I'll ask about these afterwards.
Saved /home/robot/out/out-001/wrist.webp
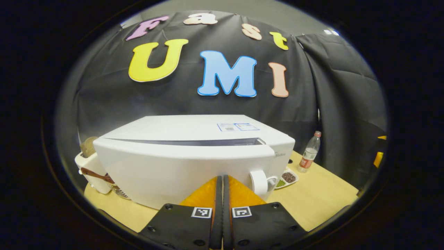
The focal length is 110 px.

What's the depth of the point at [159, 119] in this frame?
Maybe 32.4 centimetres.
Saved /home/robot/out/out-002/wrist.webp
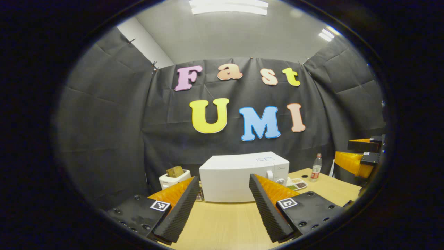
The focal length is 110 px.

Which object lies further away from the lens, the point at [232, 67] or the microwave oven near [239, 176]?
The more distant is the point at [232, 67].
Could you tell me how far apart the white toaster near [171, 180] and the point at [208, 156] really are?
Straight line: 45.6 centimetres.
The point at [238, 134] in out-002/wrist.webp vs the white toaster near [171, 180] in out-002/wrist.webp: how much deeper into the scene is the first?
Depth difference is 46.2 centimetres.
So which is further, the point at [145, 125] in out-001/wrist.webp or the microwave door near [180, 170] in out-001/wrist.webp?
The point at [145, 125] in out-001/wrist.webp.
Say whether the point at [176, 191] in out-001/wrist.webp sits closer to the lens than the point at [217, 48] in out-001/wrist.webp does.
Yes.
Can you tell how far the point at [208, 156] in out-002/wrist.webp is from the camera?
About 92.1 centimetres.
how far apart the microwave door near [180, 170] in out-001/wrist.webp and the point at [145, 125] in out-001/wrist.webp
19.7 centimetres or so.
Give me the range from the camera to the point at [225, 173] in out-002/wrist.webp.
Maybe 47.3 centimetres.
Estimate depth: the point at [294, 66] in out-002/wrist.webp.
99.7 centimetres.
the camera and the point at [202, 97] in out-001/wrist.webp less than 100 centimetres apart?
Yes.
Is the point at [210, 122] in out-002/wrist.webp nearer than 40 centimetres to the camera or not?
No.
